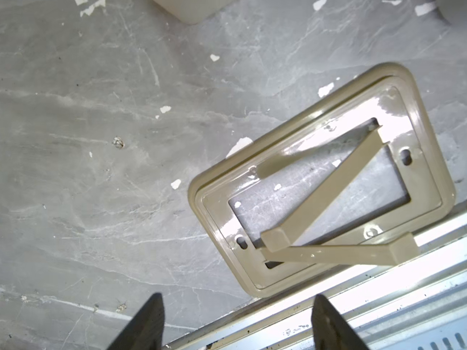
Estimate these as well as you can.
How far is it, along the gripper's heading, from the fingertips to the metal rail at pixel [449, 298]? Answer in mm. roughly 79 mm
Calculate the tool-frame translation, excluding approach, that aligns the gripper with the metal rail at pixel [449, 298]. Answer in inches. right 7.4 in, then down 4.0 in
